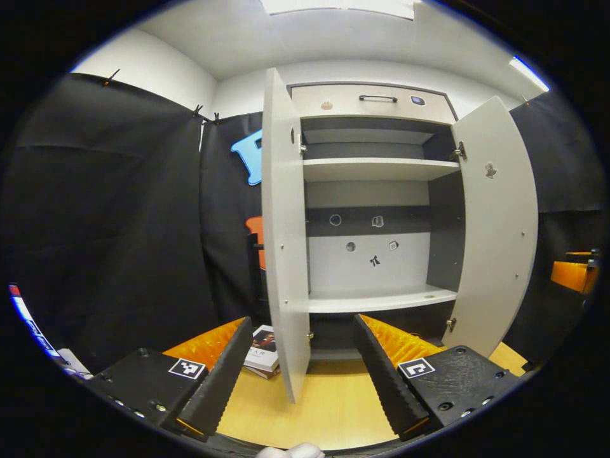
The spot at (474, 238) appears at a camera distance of 0.364m.
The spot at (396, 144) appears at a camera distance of 0.656m.
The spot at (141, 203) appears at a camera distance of 0.676m.
